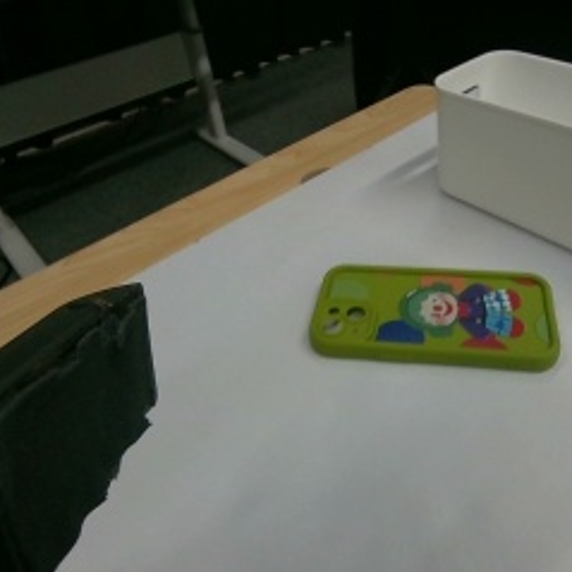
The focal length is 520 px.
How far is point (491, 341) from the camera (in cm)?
31.0
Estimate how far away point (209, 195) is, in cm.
50.7
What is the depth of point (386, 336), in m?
0.32
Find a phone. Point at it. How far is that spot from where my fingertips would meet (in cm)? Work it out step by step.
Where the fingertips would meet: at (403, 322), depth ~ 11.4 cm
Phone: at (396, 314), depth ~ 33.0 cm
Forward = object depth - fingertip depth = 33.0 - 11.4 = 21.6 cm
Right of the fingertips ~ 1.4 cm
Down from the fingertips ~ 0.9 cm
Total distance = sqrt(forward**2 + right**2 + down**2) = sqrt(21.6**2 + 1.4**2 + 0.9**2) = 21.7 cm
